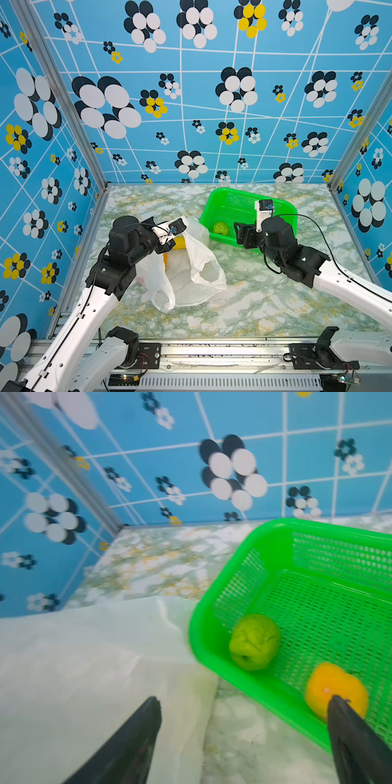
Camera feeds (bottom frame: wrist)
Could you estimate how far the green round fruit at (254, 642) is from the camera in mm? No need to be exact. 280 mm
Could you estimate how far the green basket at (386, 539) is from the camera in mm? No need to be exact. 250 mm
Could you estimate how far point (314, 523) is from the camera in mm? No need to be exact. 322 mm
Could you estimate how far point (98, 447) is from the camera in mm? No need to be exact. 616 mm
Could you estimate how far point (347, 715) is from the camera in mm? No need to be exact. 74 mm
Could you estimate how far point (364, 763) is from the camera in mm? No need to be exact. 61 mm
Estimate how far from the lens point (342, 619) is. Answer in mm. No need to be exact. 308 mm
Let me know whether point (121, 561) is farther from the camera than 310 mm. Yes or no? Yes
